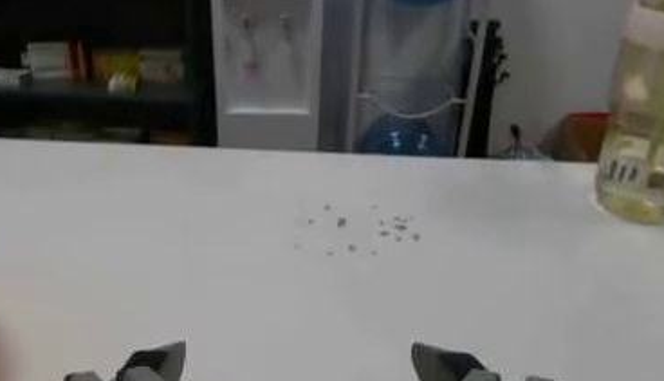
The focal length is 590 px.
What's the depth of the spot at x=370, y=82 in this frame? roughly 2061 millimetres
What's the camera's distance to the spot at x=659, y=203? roughly 578 millimetres
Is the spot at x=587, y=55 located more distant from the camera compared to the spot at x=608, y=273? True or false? true
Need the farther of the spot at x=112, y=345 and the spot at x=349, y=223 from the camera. the spot at x=349, y=223
